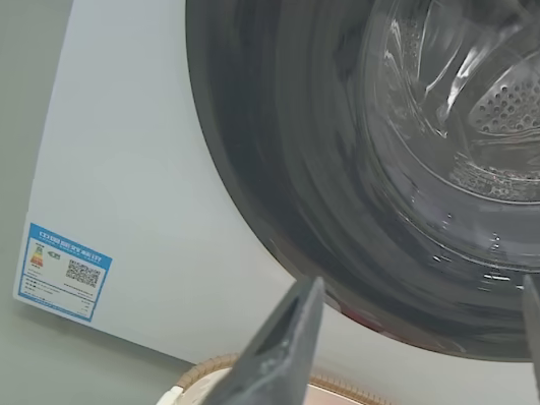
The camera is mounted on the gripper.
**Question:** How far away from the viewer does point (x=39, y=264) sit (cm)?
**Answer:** 54.1

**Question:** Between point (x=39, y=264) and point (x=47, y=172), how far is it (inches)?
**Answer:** 4.6

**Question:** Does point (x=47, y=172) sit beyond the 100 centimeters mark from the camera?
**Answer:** no

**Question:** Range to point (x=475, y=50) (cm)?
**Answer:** 35.6

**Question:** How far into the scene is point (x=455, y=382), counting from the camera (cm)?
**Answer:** 51.1

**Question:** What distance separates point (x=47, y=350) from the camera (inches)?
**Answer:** 23.2

